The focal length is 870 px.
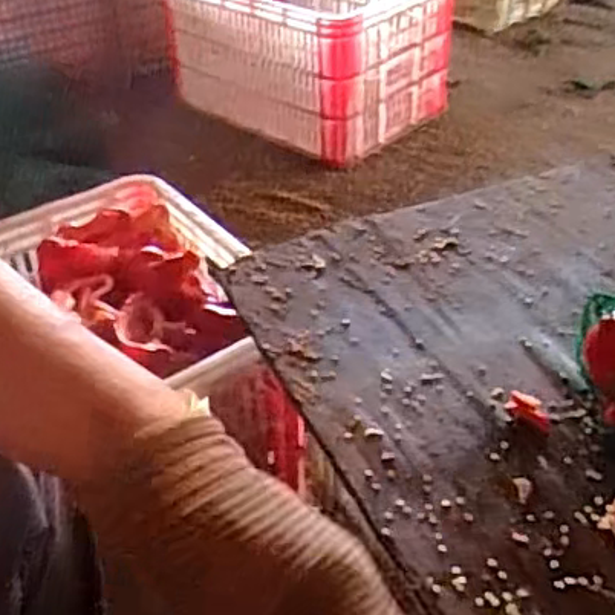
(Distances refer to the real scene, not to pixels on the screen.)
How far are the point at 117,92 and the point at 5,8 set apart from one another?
275 mm

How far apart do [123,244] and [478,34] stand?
1.37 metres

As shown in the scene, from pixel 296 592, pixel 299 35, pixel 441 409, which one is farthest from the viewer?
pixel 299 35

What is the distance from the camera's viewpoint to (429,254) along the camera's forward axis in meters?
0.77

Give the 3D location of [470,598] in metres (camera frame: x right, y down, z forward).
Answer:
(0.092, 0.166, 0.515)

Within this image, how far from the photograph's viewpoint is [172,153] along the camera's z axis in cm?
175.7

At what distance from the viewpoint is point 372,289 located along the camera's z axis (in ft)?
2.38

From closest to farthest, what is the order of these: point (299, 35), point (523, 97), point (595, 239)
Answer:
point (595, 239), point (299, 35), point (523, 97)

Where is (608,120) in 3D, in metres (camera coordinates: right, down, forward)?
(0.588, -0.370, 1.745)

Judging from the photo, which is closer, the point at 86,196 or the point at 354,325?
the point at 354,325

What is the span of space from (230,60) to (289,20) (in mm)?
184

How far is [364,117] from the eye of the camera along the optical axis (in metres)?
1.52

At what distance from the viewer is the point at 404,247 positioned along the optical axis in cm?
77.2

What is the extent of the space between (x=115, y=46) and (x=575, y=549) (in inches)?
58.90

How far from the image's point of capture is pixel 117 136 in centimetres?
176.6

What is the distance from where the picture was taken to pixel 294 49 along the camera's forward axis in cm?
146.2

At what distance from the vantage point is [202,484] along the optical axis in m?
0.29

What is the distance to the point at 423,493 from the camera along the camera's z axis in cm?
57.2

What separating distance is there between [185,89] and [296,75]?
1.005ft

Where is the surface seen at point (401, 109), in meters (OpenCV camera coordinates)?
(0.172, -0.366, 1.606)

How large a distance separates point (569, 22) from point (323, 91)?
876 millimetres

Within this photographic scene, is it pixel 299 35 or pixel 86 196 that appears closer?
pixel 86 196

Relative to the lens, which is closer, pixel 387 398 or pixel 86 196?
pixel 387 398
